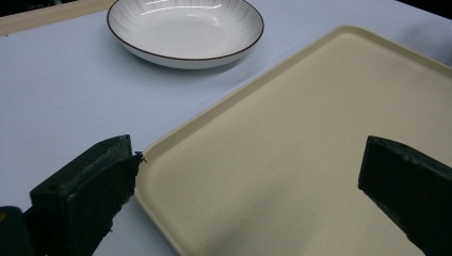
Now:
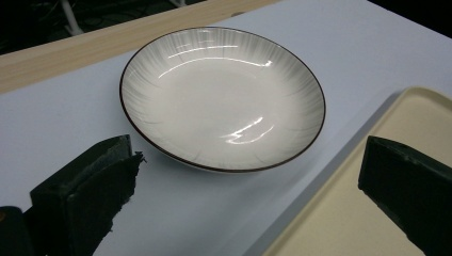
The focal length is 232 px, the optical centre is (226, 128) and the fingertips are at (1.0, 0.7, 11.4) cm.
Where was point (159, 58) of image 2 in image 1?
[137, 4]
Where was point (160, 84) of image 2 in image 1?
[139, 24]
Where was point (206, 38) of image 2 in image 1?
out of view
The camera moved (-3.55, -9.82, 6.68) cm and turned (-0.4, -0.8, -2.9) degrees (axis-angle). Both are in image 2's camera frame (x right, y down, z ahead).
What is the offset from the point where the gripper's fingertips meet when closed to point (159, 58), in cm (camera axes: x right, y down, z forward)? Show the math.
In image 1: (137, 4)
Lens distortion: small
Without the rotation = (137, 4) rotated by (0.4, 0.8, 2.9) degrees = (147, -2)
Disparity in y = -2 - 58 = -60 px
Pixels from centre = -2 - 128 = -130 px
Depth = (focal length * move down - pixels from centre * move ahead) / disparity = (232 * (-9.82) - (-130) * 6.68) / (-60) = (-2278.24 - (-868.4)) / (-60) = -1409.84 / (-60) = 23.5 cm
Right of the camera = (x - centre x) * depth / focal length = (159 - 226) * 23.5 / 232 = -6.8 cm
Down from the camera = (y - centre y) * depth / focal length = (58 - 128) * 23.5 / 232 = -7.1 cm
From the fingertips = (right, down, depth) - fingertips = (-6.8, -7.1, 23.5) - (1.0, 0.7, 11.4) = (-7.8, -7.8, 12.1) cm
Between the fingers? no
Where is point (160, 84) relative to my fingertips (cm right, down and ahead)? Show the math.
In image 1: (139, 24)
Lens distortion: small
Without the rotation = (139, 24) rotated by (0.4, 0.8, 2.9) degrees = (148, 18)
Disparity in y = 18 - 84 = -66 px
Pixels from centre = 18 - 128 = -110 px
Depth = (focal length * move down - pixels from centre * move ahead) / disparity = (232 * (-9.82) - (-110) * 6.68) / (-66) = (-2278.24 - (-734.8)) / (-66) = -1543.44 / (-66) = 23.4 cm
Right of the camera = (x - centre x) * depth / focal length = (160 - 226) * 23.4 / 232 = -6.7 cm
Down from the camera = (y - centre y) * depth / focal length = (84 - 128) * 23.4 / 232 = -4.4 cm
From the fingertips = (right, down, depth) - fingertips = (-6.7, -4.4, 23.4) - (1.0, 0.7, 11.4) = (-7.7, -5.1, 12.0) cm
Between the fingers? no
